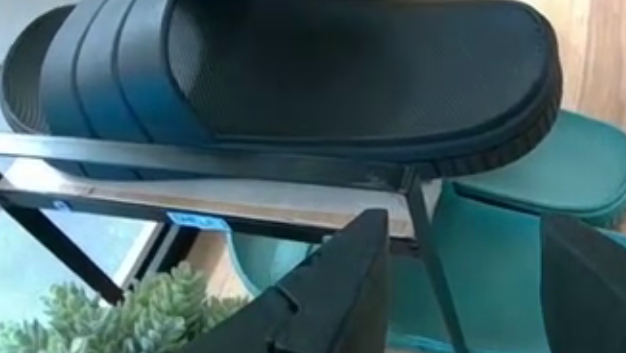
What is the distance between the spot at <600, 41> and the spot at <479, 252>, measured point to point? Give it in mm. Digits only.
219

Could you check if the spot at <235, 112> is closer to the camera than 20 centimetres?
no

